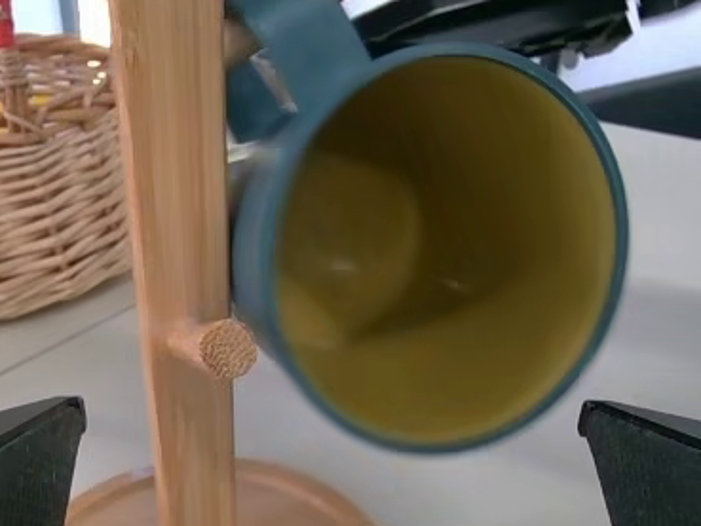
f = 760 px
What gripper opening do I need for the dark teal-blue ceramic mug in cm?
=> approximately 7.6 cm
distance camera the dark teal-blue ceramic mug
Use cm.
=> approximately 18.7 cm
